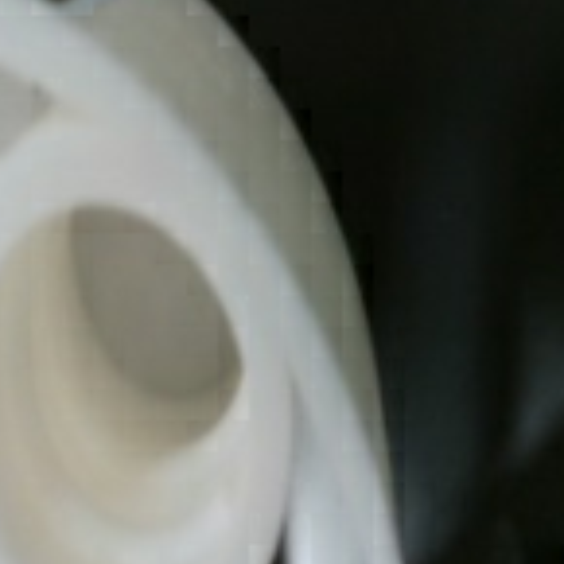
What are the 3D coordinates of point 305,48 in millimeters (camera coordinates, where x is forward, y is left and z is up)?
(80, -3, 17)

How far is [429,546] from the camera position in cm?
9.4

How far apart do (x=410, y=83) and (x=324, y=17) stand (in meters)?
0.01

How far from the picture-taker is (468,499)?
92mm

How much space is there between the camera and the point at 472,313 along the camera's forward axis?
0.09 meters

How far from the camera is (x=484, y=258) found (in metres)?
0.09

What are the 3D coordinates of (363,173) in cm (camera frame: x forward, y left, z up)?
(8.3, -1.1, 0.8)

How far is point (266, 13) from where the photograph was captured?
3.12 inches

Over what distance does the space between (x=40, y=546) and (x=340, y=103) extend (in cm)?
4.8

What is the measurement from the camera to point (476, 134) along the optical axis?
3.19 inches

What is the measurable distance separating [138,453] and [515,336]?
5.3 cm

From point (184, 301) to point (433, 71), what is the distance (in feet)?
0.12

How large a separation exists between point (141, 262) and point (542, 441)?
0.06m

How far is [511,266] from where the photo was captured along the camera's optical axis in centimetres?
8.5

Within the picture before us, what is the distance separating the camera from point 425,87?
8.0 centimetres

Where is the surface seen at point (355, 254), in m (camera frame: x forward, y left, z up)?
(0.085, -0.010, 0.002)

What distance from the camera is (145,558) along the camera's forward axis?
80 millimetres
